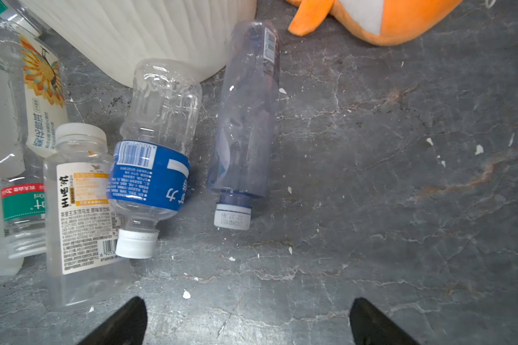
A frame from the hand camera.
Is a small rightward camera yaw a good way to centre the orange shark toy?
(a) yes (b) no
(a) yes
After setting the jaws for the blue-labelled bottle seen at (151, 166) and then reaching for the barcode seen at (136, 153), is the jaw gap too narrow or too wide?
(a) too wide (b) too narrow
(a) too wide
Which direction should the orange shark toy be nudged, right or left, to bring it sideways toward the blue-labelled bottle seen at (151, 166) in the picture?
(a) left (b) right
(a) left
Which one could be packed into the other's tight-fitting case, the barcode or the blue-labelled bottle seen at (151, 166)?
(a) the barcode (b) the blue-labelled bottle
(a) the barcode
